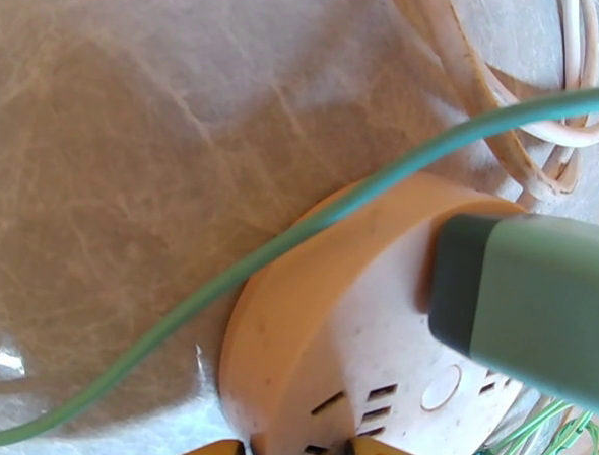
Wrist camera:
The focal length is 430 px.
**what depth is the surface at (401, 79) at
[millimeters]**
Roughly 100 mm.

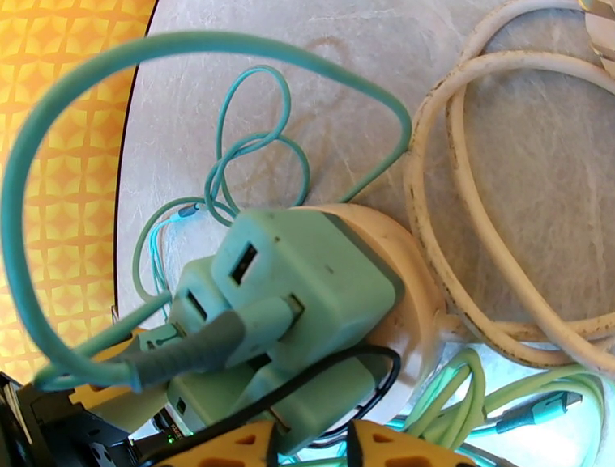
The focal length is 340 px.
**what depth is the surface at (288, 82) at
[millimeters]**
Roughly 183 mm.

